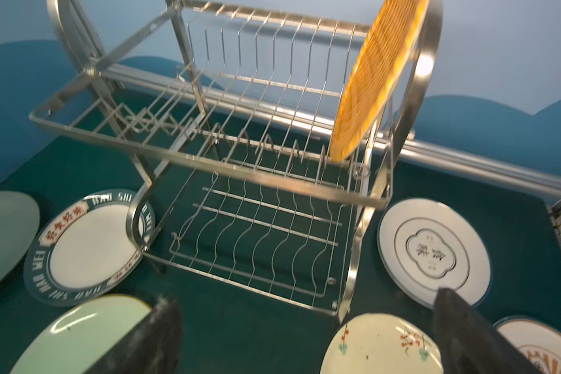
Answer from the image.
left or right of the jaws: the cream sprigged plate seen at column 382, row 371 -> Right
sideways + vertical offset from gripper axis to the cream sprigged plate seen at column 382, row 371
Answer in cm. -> 11.7 cm right; 33.3 cm down
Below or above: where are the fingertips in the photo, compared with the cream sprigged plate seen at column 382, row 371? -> Above
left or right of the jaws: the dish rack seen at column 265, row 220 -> Left
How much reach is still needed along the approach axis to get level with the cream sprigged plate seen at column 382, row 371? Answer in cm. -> 15.2 cm
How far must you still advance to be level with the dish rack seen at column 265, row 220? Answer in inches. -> 14.2 in
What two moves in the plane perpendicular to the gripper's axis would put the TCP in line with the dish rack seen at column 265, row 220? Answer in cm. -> 6.9 cm left; 24.8 cm down
